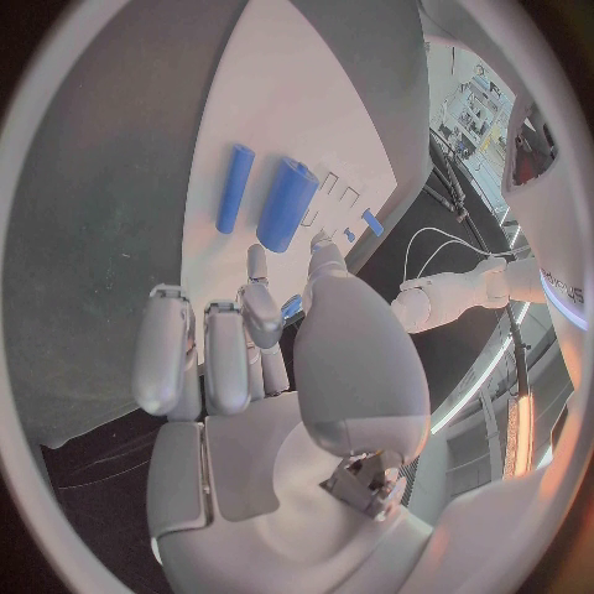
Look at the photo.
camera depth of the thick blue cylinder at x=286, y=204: 0.119 m.
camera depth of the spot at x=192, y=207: 0.098 m.
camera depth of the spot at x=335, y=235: 0.271 m.
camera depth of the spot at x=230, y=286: 0.191 m.
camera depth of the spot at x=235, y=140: 0.084 m.
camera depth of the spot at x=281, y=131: 0.097 m.
